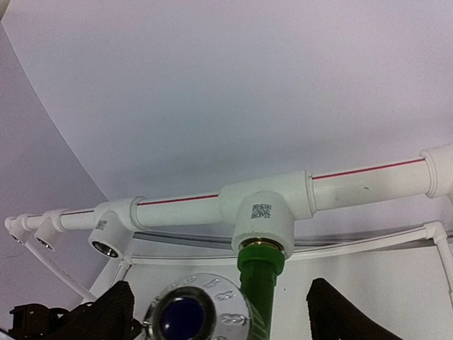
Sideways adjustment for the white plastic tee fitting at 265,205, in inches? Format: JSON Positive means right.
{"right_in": 1.0}
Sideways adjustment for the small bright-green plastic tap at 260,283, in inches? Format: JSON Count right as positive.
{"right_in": 0.7}
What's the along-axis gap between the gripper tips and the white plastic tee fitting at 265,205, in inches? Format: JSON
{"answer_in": 2.3}
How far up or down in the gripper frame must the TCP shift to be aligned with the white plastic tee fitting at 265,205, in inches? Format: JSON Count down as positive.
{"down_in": -0.2}
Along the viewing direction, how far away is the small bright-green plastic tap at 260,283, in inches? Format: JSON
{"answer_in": 4.7}
